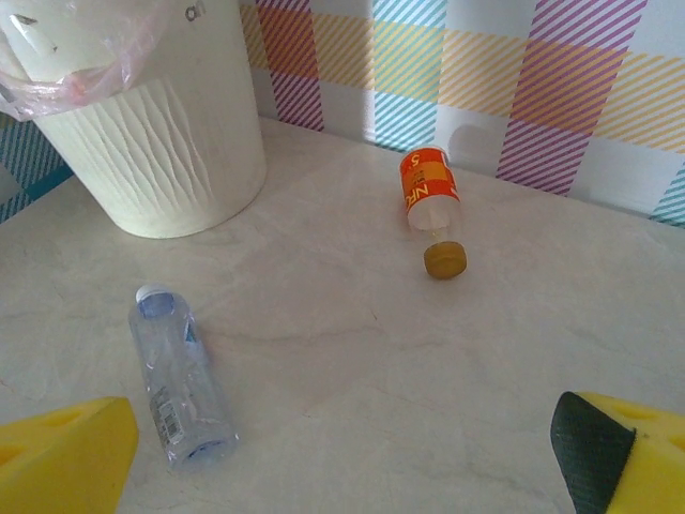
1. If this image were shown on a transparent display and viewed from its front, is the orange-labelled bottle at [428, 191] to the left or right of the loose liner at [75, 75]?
right
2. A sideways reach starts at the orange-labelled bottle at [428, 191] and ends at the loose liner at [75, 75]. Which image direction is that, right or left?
left
